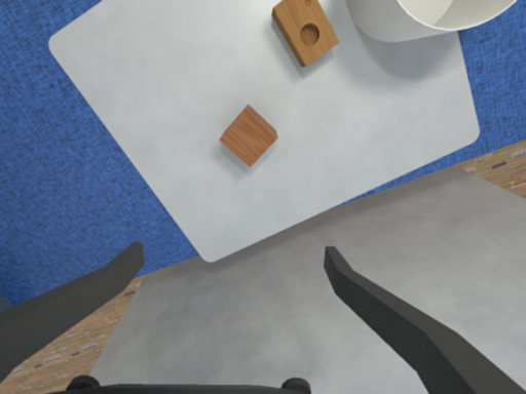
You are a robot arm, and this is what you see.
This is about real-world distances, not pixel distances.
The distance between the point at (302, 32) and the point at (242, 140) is 0.16 m.
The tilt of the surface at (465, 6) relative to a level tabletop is 89 deg.
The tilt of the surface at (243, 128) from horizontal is 0 deg.
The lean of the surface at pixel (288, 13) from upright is 90 deg.
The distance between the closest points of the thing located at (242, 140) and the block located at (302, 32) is 0.09 m.
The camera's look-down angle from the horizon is 67 deg.
